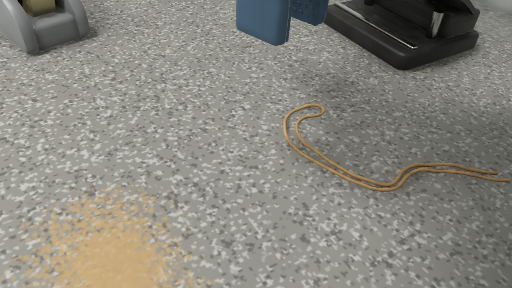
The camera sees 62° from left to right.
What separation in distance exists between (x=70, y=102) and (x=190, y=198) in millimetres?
128

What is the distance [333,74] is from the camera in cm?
35.3

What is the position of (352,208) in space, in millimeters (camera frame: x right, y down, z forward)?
(55, 37, 241)

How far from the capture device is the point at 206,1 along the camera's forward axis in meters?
0.45

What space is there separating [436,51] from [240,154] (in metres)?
0.21

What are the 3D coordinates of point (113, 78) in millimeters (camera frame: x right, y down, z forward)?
(-110, -51, 328)

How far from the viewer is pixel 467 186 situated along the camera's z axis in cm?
26.0

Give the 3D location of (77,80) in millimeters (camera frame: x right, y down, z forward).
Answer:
(-136, -48, 323)

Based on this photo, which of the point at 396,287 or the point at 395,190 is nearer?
the point at 396,287

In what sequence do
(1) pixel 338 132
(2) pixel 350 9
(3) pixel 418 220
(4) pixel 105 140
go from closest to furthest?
1. (3) pixel 418 220
2. (4) pixel 105 140
3. (1) pixel 338 132
4. (2) pixel 350 9

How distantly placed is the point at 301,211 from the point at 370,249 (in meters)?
0.04

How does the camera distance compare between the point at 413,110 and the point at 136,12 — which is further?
the point at 136,12

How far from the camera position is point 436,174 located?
0.27m

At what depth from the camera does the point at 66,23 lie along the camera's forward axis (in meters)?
0.35

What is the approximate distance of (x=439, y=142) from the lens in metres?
0.29

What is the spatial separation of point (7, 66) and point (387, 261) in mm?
310

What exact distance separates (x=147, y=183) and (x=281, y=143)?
0.295 feet

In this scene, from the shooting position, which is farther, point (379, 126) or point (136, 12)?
point (136, 12)

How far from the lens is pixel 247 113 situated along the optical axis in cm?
30.4

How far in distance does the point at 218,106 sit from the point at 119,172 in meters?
0.09

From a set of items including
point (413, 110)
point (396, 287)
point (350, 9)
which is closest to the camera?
point (396, 287)

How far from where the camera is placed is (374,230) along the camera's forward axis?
0.23 metres

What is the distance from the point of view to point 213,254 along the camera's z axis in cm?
21.2
